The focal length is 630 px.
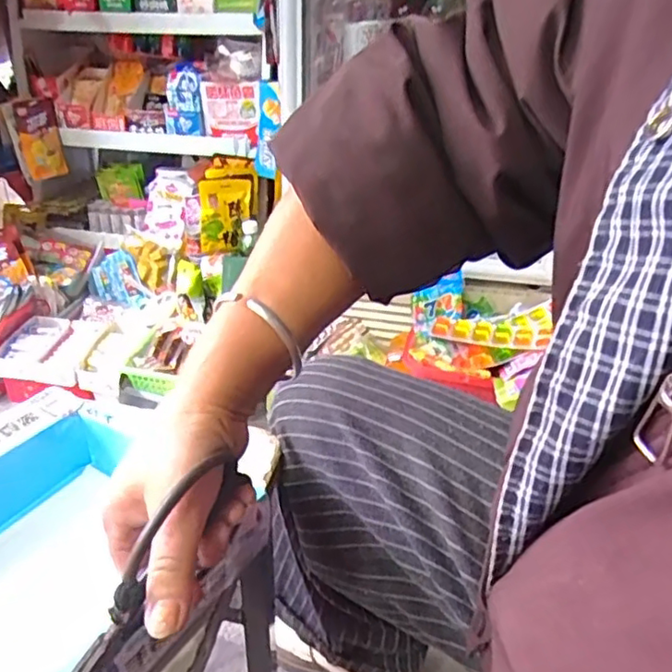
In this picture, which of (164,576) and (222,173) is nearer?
(164,576)

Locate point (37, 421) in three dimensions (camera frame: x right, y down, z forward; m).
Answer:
(-0.224, 0.064, 0.453)

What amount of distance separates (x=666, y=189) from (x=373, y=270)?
16.9 centimetres

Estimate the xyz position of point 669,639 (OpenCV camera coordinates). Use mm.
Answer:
(84, 77, 161)

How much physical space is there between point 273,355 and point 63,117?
1.281 metres

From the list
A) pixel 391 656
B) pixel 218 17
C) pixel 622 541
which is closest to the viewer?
pixel 622 541

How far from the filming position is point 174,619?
267mm

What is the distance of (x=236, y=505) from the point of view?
323 millimetres

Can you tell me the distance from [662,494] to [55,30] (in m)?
1.567

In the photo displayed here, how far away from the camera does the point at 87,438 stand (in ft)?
1.567

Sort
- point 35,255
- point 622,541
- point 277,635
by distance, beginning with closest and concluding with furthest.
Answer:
point 622,541, point 277,635, point 35,255

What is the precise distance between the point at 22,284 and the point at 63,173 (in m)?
0.288

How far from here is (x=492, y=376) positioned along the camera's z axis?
3.400 ft

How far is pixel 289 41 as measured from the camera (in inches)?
41.77

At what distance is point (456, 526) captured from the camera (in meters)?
0.450

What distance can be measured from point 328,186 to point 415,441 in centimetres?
23.5

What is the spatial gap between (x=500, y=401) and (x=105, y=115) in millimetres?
1077

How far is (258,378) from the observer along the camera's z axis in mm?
336

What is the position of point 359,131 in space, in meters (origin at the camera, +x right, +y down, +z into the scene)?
(0.011, -0.101, 0.318)

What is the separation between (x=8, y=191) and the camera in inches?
55.75

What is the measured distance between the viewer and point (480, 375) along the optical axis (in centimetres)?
103.8

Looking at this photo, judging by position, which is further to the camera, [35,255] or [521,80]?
[35,255]

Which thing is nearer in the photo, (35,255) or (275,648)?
(275,648)
